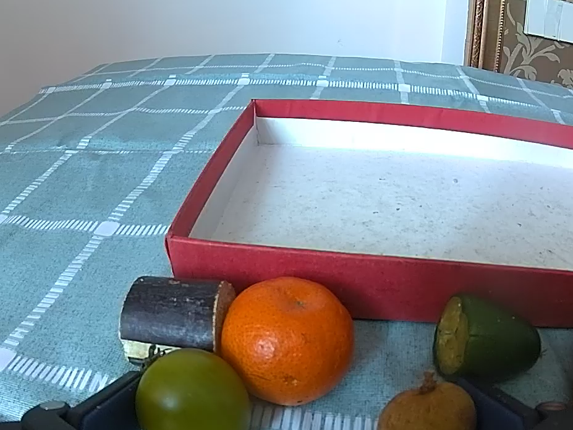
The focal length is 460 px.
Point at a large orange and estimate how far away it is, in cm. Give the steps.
Pixel: (286, 338)
Endpoints: (248, 287), (329, 390)
Size in the image = sqrt((329 - 248)^2 + (390 - 287)^2) = 131 px
Real size: about 4.1 cm
Distance = focal length * real size / size in the image = 460 * 4.1 / 131 = 14.4 cm
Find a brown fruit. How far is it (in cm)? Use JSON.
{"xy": [427, 424], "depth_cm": 11.4}
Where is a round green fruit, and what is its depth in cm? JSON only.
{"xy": [193, 404], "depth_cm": 11.6}
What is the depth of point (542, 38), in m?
0.744
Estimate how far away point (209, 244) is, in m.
0.163
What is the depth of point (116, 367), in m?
0.159
